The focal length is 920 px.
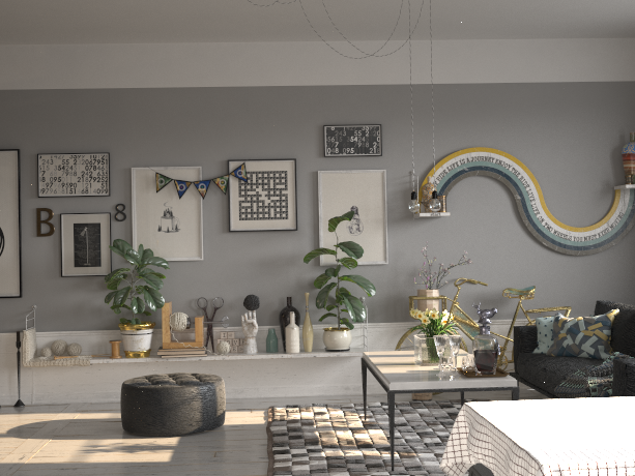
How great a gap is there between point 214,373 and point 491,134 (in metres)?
3.11

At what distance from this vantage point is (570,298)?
787 centimetres

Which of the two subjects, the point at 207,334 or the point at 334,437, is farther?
the point at 207,334

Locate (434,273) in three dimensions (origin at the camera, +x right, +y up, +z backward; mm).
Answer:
(996, -303, -7810)

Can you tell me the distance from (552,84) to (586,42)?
47 centimetres

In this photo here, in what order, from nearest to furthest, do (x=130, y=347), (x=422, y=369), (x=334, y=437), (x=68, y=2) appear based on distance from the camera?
(x=422, y=369)
(x=334, y=437)
(x=68, y=2)
(x=130, y=347)

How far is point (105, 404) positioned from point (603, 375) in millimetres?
4015

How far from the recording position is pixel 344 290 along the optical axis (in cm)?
766

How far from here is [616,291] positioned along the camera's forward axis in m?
7.89

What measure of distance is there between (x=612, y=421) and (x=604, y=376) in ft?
10.8

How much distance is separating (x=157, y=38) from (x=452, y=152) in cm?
265

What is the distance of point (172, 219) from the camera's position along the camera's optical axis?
7669mm

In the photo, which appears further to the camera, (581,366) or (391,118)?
(391,118)

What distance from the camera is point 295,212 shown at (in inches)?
304

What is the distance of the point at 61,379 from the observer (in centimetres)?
763

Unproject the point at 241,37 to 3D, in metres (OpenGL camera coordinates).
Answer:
(-0.63, 1.66, -7.56)

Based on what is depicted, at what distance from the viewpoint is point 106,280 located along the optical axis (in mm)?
7358

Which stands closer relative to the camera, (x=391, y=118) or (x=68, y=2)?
(x=68, y=2)

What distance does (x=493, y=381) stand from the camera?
16.7ft

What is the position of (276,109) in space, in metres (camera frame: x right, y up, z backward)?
(-0.35, 1.09, -7.74)

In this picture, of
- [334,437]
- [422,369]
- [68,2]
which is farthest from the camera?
[68,2]

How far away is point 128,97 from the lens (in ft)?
25.2

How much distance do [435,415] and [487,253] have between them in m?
1.75
